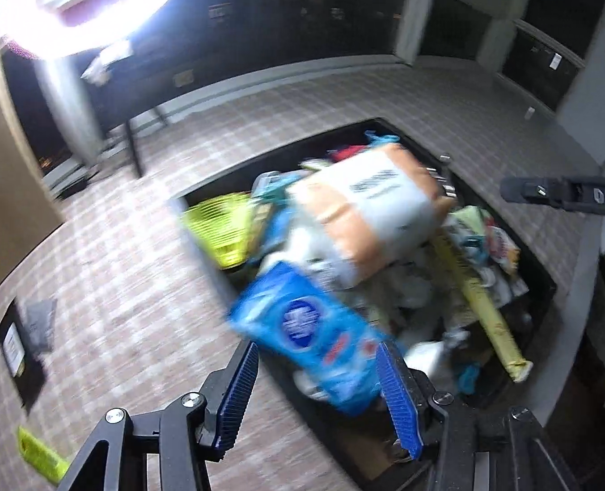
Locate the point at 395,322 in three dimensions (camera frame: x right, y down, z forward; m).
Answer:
(0.073, 0.060, 0.203)

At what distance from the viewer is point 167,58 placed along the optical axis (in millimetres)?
370

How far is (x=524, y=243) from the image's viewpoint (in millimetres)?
255

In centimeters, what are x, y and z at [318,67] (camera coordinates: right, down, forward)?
(3.0, -42.0, 54.9)

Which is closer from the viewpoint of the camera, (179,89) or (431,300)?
(431,300)

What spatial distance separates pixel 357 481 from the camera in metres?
0.142

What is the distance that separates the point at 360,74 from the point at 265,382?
65.9cm

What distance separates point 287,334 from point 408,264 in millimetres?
113

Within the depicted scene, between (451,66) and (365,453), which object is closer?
(365,453)

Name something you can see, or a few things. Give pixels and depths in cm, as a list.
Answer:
- black container [541,292]: 22.9 cm
- blue wipes pack [309,328]: 18.8 cm
- orange-and-white package [376,212]: 18.8 cm

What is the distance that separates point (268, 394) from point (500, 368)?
0.707 ft

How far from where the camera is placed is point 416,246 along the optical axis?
208 millimetres

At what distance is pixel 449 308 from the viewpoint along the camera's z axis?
21.6 centimetres

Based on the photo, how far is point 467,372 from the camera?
19.5 centimetres

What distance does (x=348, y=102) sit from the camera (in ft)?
1.549

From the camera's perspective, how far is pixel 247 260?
246mm

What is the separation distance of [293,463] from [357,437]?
2.36 inches

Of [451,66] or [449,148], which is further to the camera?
[451,66]
